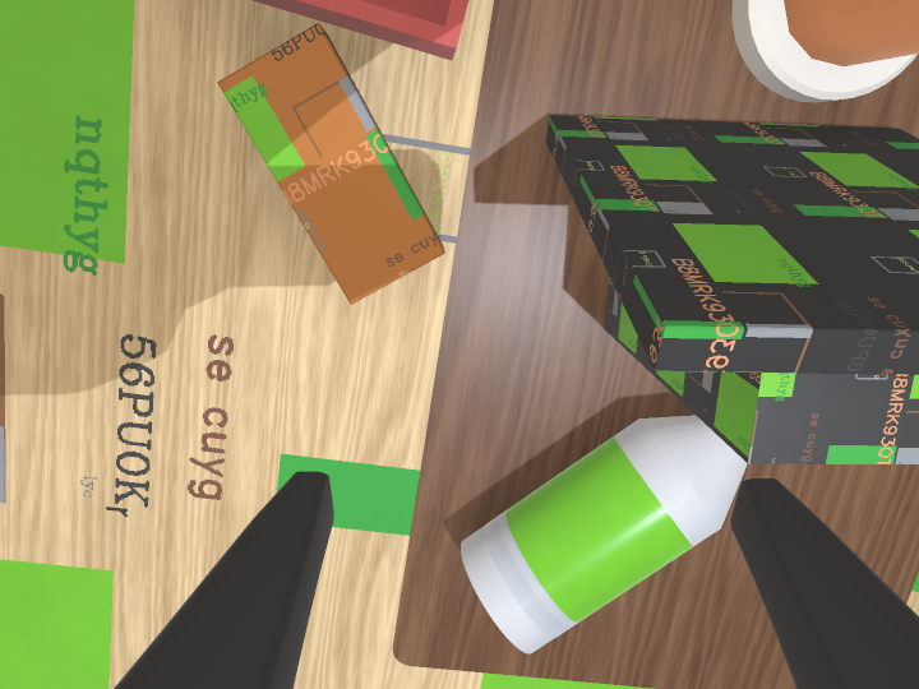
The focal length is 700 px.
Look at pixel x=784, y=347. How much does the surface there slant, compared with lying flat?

Roughly 18°.

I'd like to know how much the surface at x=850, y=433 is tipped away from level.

Roughly 0°.

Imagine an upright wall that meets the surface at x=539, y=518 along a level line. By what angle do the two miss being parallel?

Roughly 23°.

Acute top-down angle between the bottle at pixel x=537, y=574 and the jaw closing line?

Roughly 37°.

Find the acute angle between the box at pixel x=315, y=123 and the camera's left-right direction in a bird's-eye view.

Roughly 62°.

